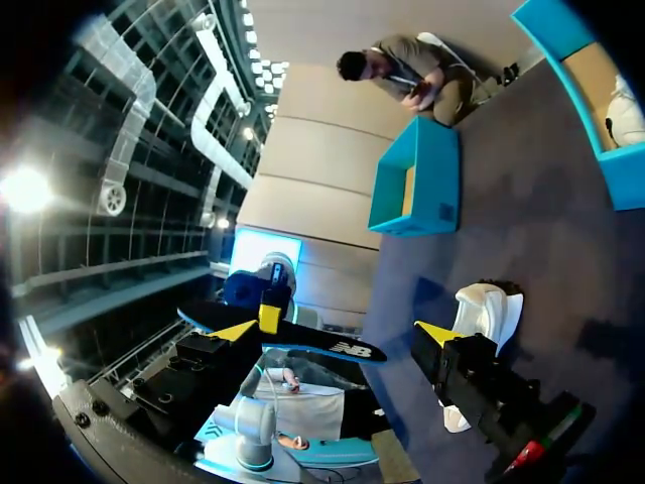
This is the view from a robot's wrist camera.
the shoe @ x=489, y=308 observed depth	9.5 inches
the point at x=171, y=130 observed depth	122.8 inches
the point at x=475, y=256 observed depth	15.6 inches
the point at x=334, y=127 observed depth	89.1 inches
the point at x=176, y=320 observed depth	181.8 inches
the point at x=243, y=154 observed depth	224.3 inches
